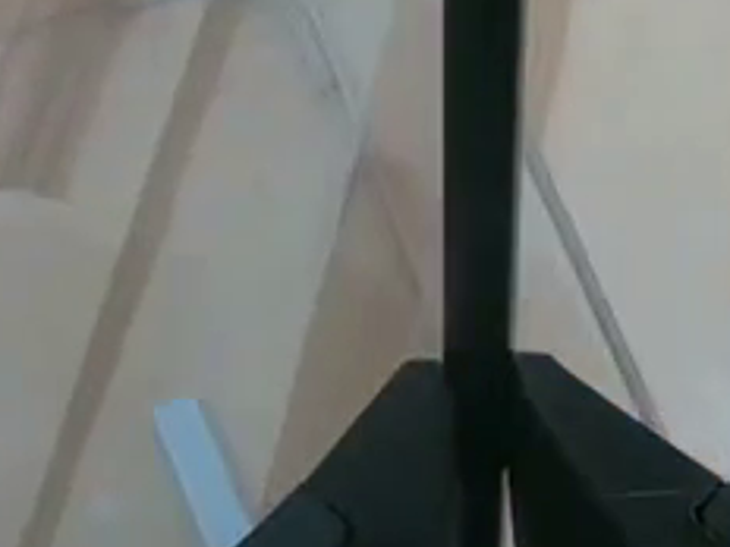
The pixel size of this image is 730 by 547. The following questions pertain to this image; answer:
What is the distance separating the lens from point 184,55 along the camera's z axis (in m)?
0.239

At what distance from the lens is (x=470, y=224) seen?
94mm

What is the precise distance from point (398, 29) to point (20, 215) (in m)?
0.096

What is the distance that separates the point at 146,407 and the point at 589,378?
0.092 metres

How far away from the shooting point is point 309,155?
0.229 metres

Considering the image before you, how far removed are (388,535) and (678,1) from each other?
8.00 inches

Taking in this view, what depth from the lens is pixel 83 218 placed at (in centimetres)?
22.7

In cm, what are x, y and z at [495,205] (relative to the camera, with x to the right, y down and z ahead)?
(1.2, -0.6, 9.3)

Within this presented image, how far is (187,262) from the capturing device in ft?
0.731

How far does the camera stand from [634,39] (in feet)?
0.772

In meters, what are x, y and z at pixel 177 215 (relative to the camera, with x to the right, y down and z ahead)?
(-0.041, -0.013, 0.226)

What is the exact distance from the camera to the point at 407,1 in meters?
0.241

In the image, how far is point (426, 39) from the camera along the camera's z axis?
9.34 inches

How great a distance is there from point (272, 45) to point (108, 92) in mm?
40

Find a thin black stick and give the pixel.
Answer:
(476, 275)
